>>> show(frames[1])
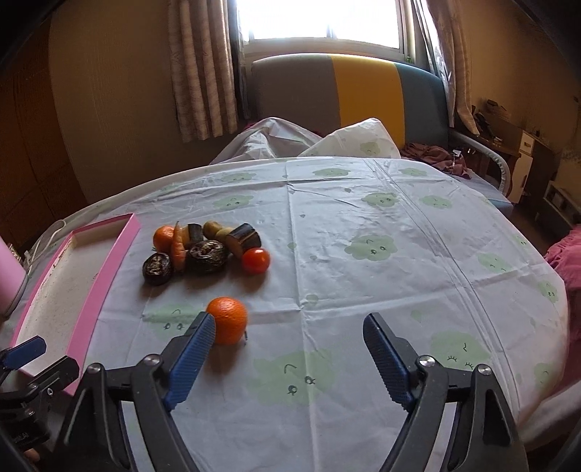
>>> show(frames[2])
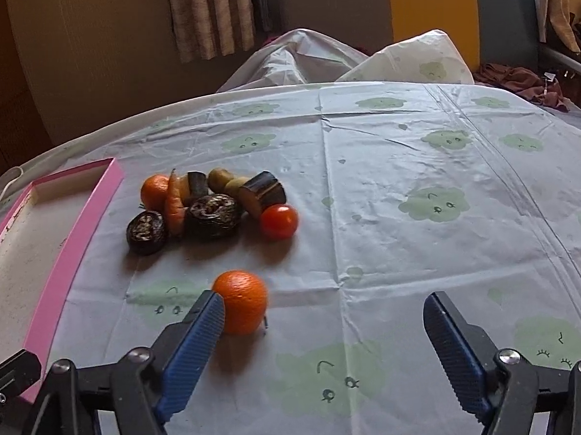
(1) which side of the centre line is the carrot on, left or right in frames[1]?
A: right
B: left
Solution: B: left
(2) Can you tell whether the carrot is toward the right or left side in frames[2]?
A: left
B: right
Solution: A: left
